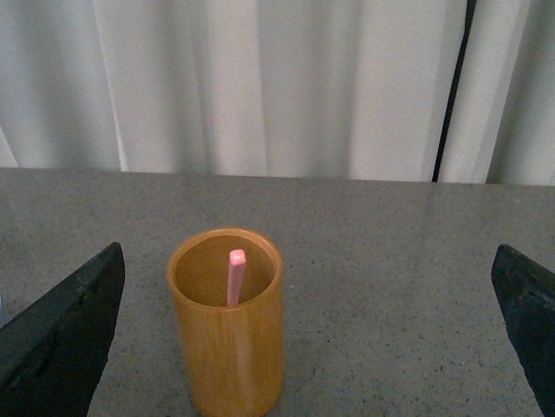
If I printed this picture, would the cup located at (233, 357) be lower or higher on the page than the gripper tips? Lower
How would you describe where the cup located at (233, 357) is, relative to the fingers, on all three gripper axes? Left 1 in, down 8 in, forward 5 in
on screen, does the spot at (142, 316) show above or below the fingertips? Below
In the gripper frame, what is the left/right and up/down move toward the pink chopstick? Left 1 in, down 4 in
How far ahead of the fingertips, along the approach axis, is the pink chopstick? ~3 in
